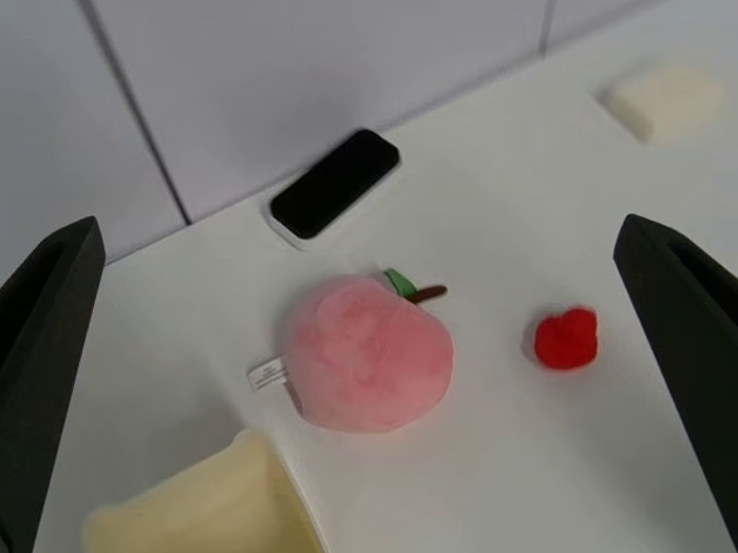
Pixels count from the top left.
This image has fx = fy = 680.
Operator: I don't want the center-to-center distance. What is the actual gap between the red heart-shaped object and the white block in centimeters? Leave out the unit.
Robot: 20.9
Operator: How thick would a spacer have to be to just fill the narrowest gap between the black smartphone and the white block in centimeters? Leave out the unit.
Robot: 20.7
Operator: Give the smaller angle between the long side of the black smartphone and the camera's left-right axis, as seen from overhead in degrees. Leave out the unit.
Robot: 45
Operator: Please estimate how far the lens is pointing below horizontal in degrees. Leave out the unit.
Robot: 59
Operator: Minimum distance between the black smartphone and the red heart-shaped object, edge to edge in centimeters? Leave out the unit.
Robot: 19.2
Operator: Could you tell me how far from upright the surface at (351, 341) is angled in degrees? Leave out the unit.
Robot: 72
